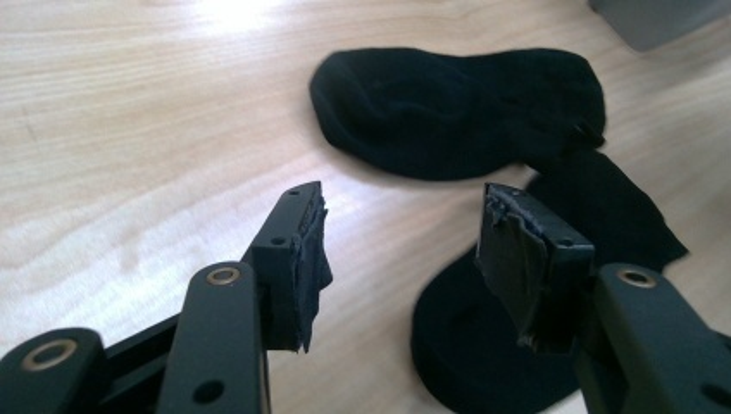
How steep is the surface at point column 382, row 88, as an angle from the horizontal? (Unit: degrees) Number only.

4

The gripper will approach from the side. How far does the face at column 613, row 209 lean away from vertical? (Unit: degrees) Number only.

85

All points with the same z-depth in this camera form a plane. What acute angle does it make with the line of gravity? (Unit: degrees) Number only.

64

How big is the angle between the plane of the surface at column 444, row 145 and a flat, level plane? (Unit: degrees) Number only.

25

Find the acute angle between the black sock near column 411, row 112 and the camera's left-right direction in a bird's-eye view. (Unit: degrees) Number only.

15

